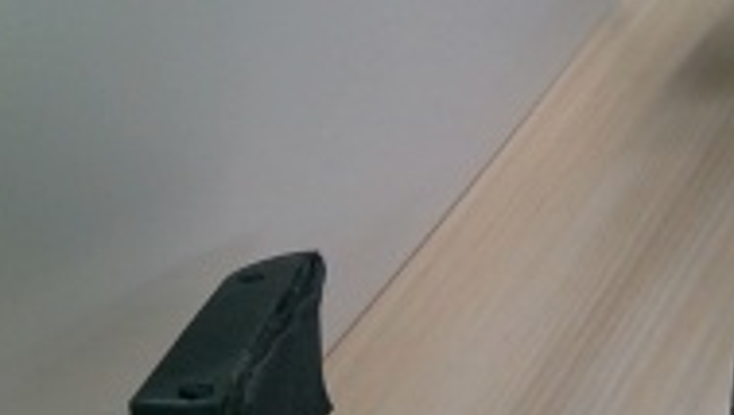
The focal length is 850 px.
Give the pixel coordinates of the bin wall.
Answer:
(126, 67)

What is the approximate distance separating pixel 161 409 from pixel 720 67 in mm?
230

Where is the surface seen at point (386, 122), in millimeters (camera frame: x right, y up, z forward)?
(4, 16, 161)

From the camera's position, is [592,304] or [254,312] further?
[592,304]

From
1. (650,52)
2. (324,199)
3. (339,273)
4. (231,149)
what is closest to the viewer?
(231,149)

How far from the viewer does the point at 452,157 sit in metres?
0.199

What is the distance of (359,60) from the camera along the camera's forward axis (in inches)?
5.58

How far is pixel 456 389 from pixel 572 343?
31 mm

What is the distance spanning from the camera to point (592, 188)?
8.87 inches

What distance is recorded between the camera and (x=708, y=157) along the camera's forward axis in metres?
0.233

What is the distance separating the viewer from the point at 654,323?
0.200 metres

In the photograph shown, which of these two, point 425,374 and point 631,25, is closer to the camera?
point 425,374

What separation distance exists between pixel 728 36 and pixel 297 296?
21.7cm

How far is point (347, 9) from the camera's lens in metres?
0.132

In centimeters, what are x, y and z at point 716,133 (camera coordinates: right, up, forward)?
(10.2, 2.2, 23.8)

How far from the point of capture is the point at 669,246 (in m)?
0.214

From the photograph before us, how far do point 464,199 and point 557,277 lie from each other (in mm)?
33

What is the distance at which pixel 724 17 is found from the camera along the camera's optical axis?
10.60 inches
